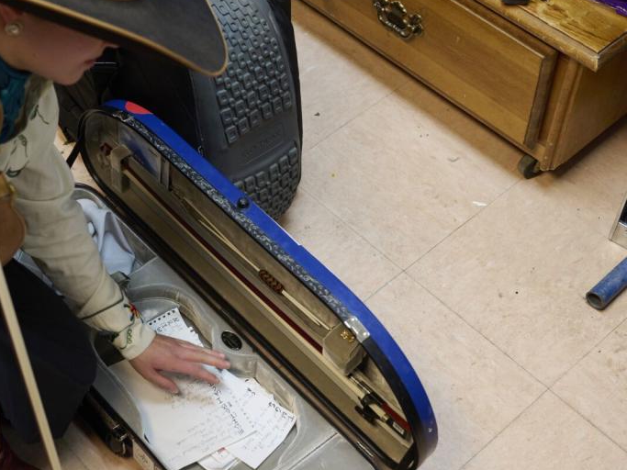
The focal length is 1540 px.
the blue case lid maximum length (feet): 2.1
the blue case lid camera range (feet): 6.9
